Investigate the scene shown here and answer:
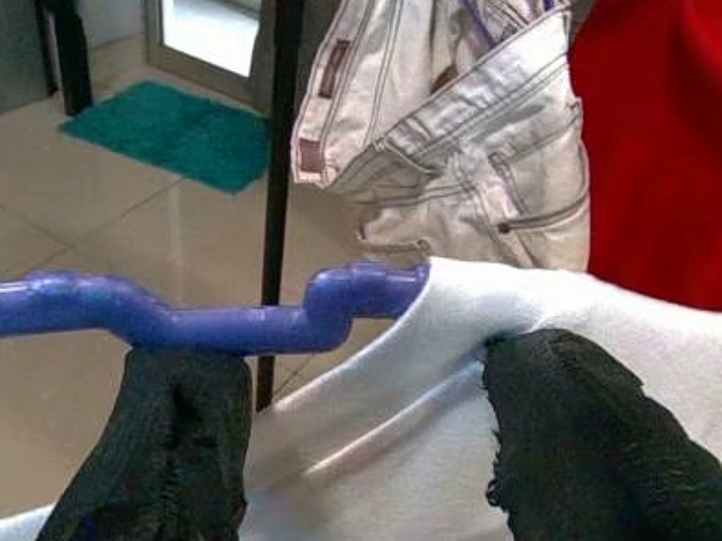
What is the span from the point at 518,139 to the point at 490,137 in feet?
0.066

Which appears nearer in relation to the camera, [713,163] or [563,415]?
[563,415]

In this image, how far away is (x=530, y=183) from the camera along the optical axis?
492 millimetres

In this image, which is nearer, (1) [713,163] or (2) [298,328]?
(2) [298,328]

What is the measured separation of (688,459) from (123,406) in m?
0.055

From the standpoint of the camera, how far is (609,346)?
109 millimetres

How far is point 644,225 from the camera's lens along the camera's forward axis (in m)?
0.583

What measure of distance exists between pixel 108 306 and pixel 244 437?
2.8 centimetres

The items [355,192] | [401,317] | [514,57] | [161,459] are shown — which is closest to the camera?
[161,459]

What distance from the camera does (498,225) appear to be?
522 millimetres

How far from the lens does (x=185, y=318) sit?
0.096m

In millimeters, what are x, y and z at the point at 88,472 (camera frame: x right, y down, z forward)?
(-25, 19, 66)

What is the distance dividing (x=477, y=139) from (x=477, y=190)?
1.55 inches

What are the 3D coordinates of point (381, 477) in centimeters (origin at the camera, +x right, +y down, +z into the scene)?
(0.3, 3.2, 11.3)

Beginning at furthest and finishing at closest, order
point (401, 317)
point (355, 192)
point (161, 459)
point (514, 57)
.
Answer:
point (355, 192)
point (514, 57)
point (401, 317)
point (161, 459)

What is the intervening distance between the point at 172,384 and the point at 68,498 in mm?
17

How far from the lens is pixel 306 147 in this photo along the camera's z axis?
2.317 feet

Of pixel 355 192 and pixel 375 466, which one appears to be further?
pixel 355 192

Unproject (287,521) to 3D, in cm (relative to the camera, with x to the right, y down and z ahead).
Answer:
(-1.2, 4.0, 11.5)

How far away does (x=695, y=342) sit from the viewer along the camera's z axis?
119 mm

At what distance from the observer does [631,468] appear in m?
0.070

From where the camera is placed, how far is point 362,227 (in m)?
0.664

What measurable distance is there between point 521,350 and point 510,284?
0.037 ft
